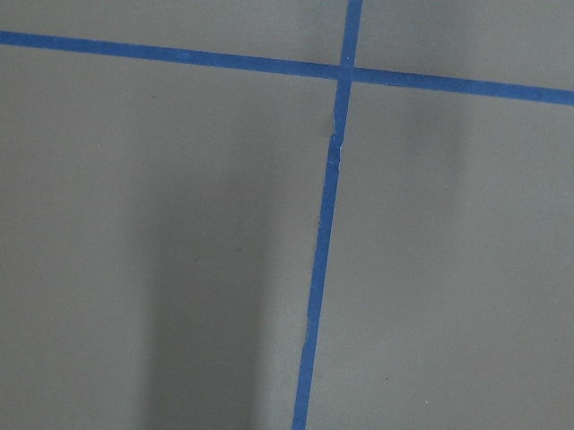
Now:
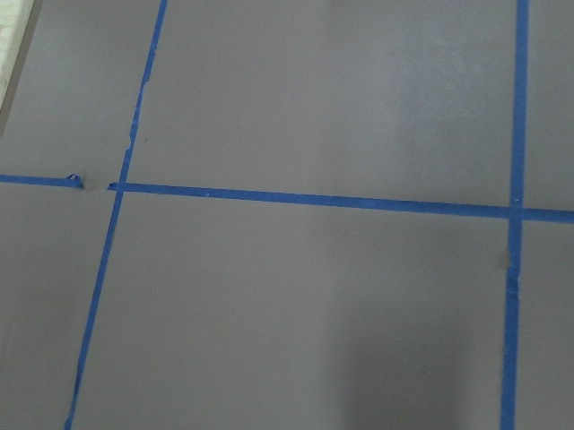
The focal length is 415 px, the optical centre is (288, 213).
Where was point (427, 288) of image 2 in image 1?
[246, 158]
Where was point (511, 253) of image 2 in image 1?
[336, 120]
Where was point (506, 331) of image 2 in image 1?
[323, 203]
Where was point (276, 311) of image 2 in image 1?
[72, 188]
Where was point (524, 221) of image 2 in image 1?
[353, 83]
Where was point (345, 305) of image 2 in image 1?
[154, 179]
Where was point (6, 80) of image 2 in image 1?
out of view
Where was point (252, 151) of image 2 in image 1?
out of view
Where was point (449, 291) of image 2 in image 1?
[269, 162]
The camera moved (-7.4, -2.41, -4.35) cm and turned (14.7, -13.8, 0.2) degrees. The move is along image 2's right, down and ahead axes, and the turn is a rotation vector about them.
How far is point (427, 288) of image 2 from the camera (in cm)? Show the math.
Match in image 1: (246, 158)
Lens distortion: small
Corrected for the turn = (246, 158) rotated by (-14.7, 13.8, -0.2) degrees = (347, 266)
Disparity in x = 347 - 427 = -80 px
Pixels from centre = 347 - 288 = 59 px
Depth = (focal length * move right - pixels from centre * move ahead) / disparity = (415 * (-7.4) - 59 * (-4.35)) / (-80) = (-3071 - (-256.65)) / (-80) = -2814.35 / (-80) = 35.2 cm
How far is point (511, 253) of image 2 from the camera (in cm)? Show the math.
Match in image 1: (336, 120)
Lens distortion: small
Corrected for the turn = (336, 120) rotated by (-14.7, 13.8, -0.2) degrees = (440, 226)
Disparity in x = 440 - 511 = -71 px
Pixels from centre = 440 - 288 = 152 px
Depth = (focal length * move right - pixels from centre * move ahead) / disparity = (415 * (-7.4) - 152 * (-4.35)) / (-71) = (-3071 - (-661.2)) / (-71) = -2409.8 / (-71) = 33.9 cm
